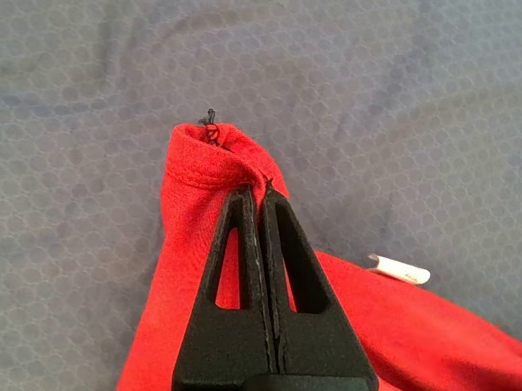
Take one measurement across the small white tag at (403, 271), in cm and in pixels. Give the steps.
Actual size: about 2.7 cm
Opposite edges: (374, 263), (429, 279)
Size in pixels = sqrt((429 - 374)^2 + (279 - 263)^2) = 57 px
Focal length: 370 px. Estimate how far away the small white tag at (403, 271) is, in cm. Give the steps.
Depth = focal length * actual size / size in pixels = 370 * 2.7 / 57 = 17.5 cm
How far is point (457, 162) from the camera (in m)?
0.193
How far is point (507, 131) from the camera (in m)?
0.198
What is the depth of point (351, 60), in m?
0.185
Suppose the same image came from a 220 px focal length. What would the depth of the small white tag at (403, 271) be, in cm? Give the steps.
Depth = focal length * actual size / size in pixels = 220 * 2.7 / 57 = 10.4 cm
